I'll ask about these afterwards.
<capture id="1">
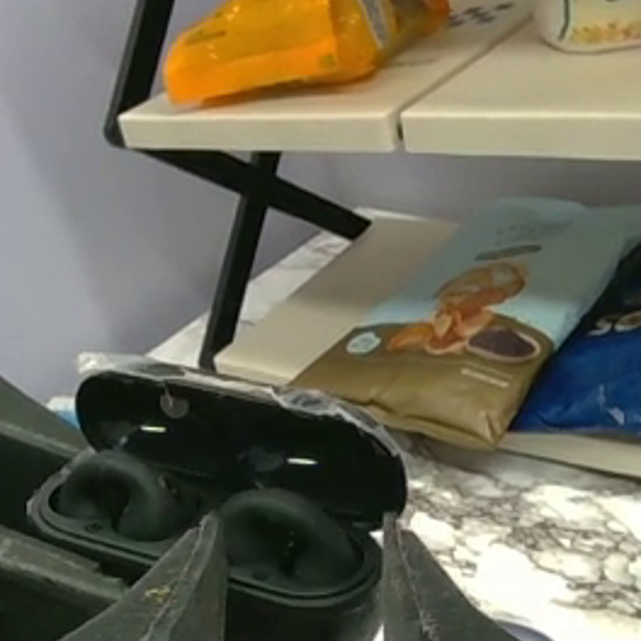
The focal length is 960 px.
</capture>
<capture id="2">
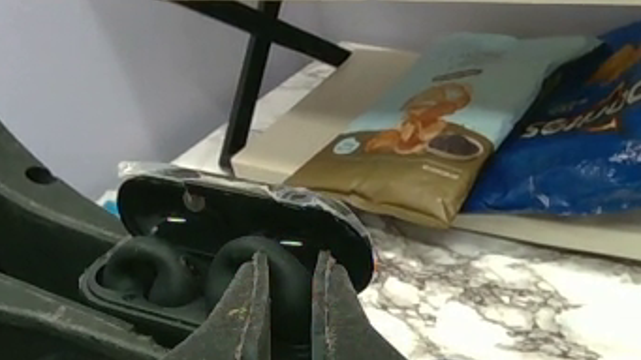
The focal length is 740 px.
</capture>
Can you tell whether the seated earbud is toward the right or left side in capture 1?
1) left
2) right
1
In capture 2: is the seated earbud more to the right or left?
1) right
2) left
2
